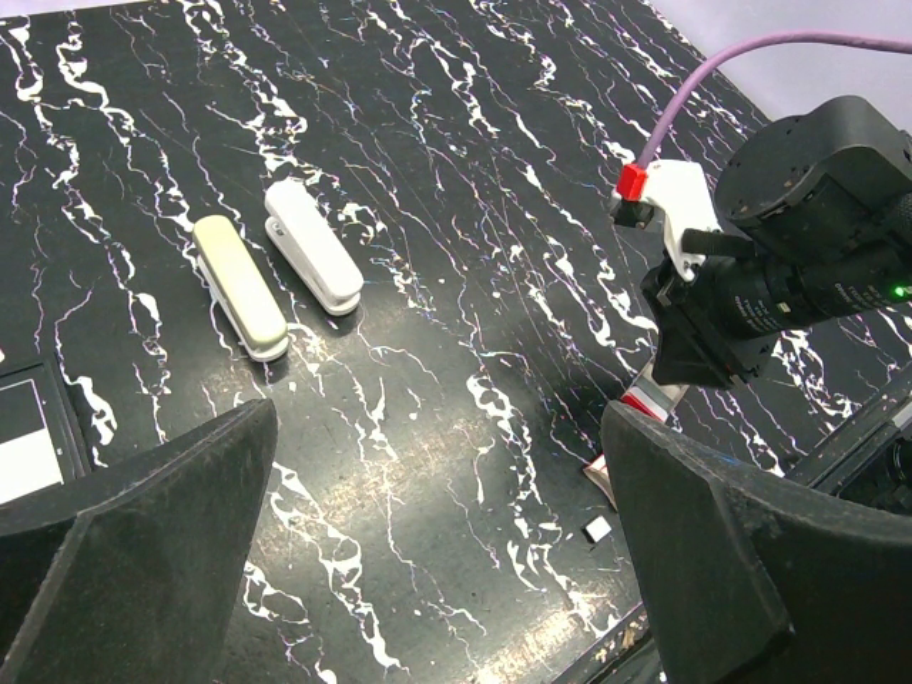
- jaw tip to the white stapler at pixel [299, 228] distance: 304 mm
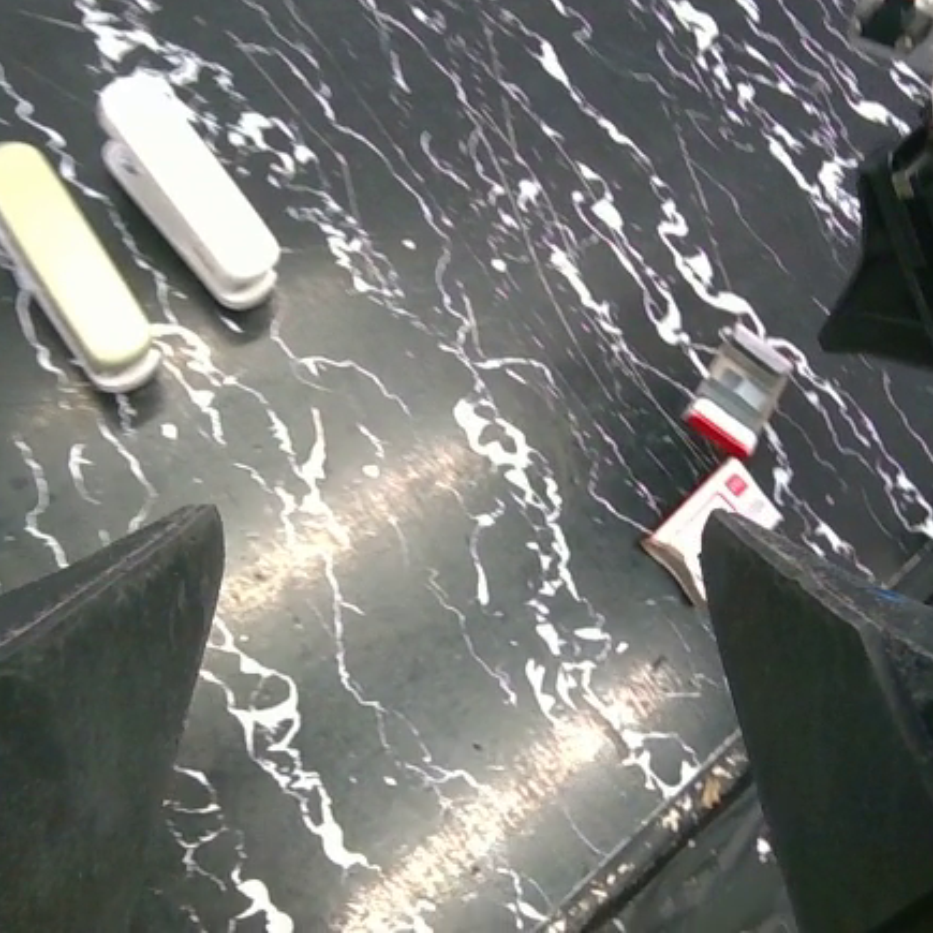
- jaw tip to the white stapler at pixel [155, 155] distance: 288 mm
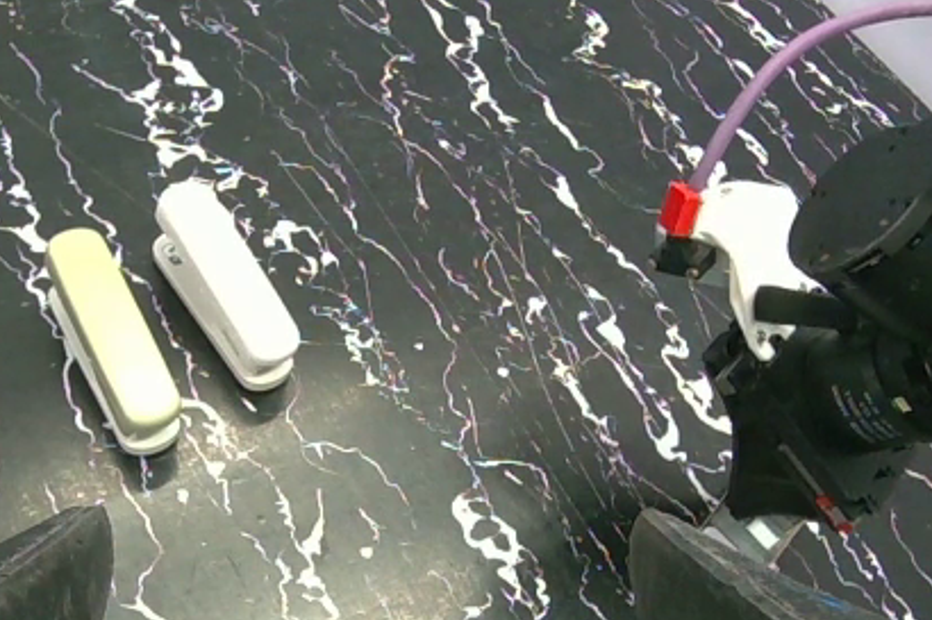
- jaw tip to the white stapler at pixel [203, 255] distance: 312 mm
